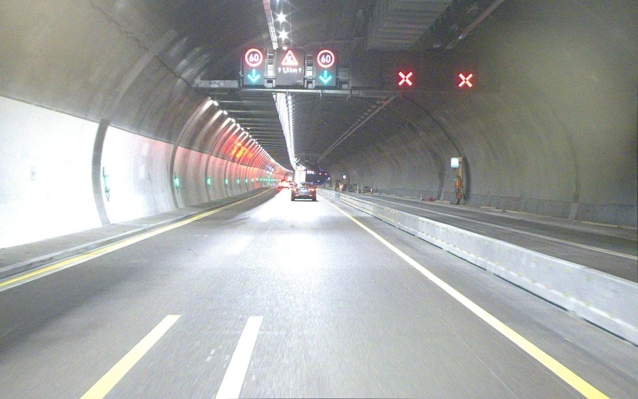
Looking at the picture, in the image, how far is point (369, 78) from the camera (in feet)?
149

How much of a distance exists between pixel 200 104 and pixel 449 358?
137 feet

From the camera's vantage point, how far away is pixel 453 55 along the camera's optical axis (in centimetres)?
4535

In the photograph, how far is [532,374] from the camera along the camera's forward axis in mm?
8972

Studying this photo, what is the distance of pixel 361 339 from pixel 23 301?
4906mm

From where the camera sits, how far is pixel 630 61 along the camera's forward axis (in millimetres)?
32723

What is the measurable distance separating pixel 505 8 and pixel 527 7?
1.15 metres

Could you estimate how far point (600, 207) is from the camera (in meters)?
42.1

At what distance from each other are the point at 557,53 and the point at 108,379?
105ft

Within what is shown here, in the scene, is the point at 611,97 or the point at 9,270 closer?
the point at 9,270

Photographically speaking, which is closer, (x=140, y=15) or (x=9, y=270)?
(x=9, y=270)

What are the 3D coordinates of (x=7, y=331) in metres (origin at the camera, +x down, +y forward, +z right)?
(1.34, 11.31, -3.07)

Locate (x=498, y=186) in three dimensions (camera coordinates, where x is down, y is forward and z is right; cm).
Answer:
(-53, 6477, 1033)

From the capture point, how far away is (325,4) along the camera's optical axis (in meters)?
42.1

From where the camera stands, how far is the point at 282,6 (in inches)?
1552

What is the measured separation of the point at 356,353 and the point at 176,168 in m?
42.3

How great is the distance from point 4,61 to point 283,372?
13754 mm

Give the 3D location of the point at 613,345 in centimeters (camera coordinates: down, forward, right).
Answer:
(139, 1060, 276)

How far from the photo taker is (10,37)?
809 inches

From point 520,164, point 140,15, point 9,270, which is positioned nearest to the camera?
point 9,270

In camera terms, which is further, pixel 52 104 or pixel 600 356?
pixel 52 104

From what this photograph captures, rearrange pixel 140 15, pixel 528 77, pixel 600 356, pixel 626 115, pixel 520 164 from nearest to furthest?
1. pixel 600 356
2. pixel 140 15
3. pixel 626 115
4. pixel 528 77
5. pixel 520 164

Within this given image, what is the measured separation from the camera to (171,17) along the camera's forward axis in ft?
102
